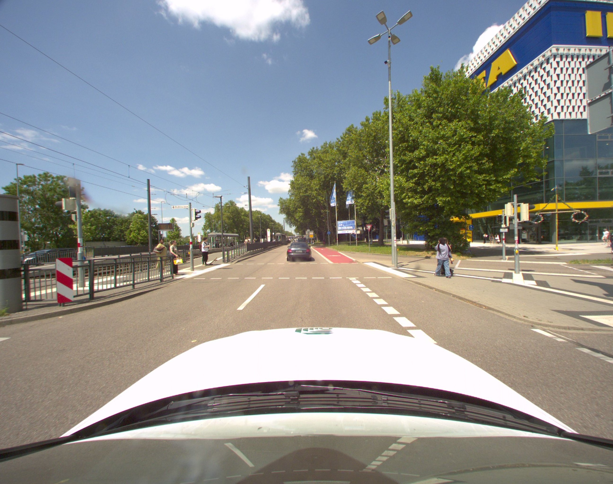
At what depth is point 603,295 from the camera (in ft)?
20.0

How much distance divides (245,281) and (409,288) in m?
5.64

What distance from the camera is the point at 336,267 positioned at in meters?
12.9

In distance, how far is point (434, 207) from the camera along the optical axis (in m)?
21.6

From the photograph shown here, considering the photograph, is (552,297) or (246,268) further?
(246,268)

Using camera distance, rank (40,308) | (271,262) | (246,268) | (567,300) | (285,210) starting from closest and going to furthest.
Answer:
(40,308) → (567,300) → (246,268) → (271,262) → (285,210)

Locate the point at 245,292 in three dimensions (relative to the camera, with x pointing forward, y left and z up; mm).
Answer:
(6672, 1897, -1498)

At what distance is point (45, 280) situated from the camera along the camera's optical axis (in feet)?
16.9

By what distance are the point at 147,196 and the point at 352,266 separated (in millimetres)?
25725

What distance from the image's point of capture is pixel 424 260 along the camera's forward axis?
16.6 meters

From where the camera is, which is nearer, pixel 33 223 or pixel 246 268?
pixel 246 268

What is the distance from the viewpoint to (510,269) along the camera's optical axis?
11324mm

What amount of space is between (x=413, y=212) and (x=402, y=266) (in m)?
10.1

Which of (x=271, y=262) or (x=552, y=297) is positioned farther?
(x=271, y=262)

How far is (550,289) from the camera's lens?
688 cm

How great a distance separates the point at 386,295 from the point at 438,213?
1896cm

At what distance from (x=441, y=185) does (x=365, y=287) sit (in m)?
15.9

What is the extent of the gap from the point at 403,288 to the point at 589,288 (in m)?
5.54

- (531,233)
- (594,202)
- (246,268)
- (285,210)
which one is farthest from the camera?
(285,210)

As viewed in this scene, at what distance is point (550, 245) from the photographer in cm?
2744

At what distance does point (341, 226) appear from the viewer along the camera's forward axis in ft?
127

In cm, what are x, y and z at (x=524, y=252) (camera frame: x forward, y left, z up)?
(2174, -2026, -114)

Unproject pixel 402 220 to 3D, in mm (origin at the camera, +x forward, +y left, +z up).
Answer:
(23355, -9334, 1989)
